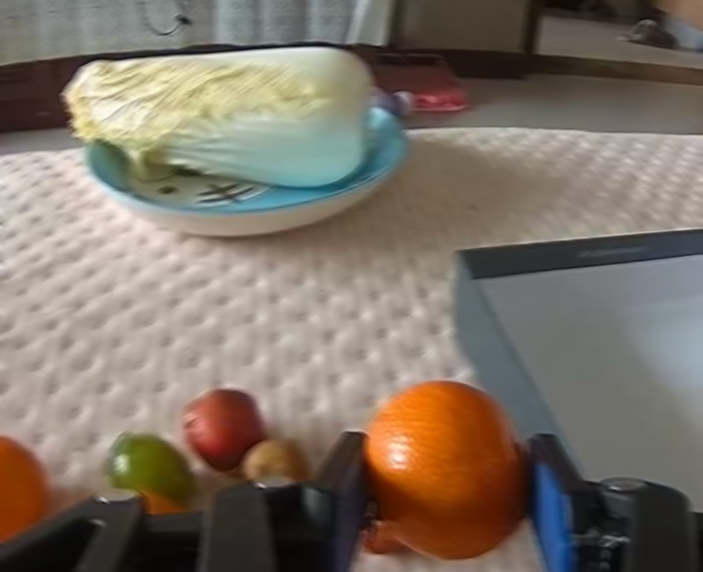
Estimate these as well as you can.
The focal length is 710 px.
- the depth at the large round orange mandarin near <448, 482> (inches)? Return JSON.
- {"result_in": 5.1}
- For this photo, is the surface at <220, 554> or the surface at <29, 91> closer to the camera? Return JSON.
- {"result": "surface at <220, 554>"}
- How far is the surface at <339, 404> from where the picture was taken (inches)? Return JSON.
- {"result_in": 11.5}
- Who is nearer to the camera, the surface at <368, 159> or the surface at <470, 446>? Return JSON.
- {"result": "surface at <470, 446>"}
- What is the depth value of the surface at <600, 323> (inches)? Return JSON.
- {"result_in": 12.9}
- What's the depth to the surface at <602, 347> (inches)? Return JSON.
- {"result_in": 12.4}
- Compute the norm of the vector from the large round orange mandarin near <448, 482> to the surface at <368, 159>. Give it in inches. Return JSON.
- {"result_in": 13.1}
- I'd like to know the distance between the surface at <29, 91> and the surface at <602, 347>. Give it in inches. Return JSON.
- {"result_in": 67.4}
